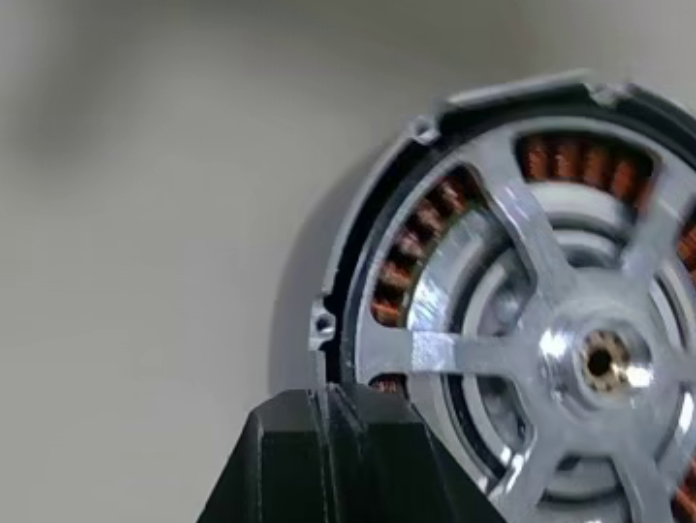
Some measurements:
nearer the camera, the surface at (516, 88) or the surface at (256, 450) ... surface at (256, 450)
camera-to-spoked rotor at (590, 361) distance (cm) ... 14.6
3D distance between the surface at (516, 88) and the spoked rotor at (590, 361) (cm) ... 5.2
